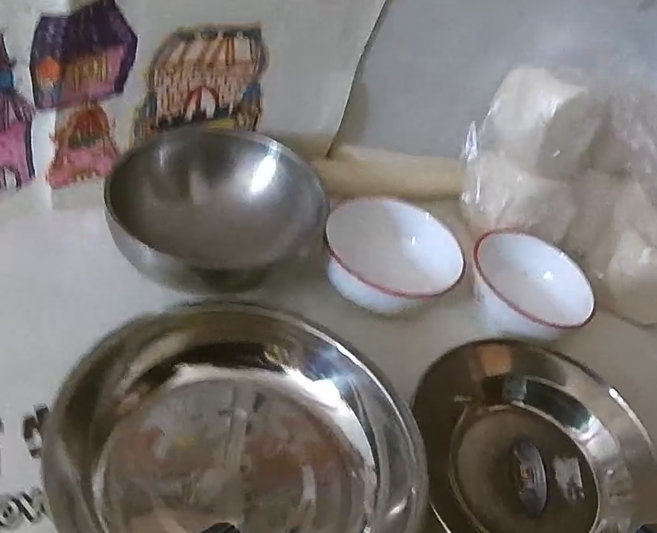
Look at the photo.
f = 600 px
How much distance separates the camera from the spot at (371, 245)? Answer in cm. 37.1 cm
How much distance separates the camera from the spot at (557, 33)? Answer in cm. 42.0 cm
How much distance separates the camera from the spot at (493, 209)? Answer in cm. 39.7 cm
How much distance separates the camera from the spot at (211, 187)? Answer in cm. 34.6 cm
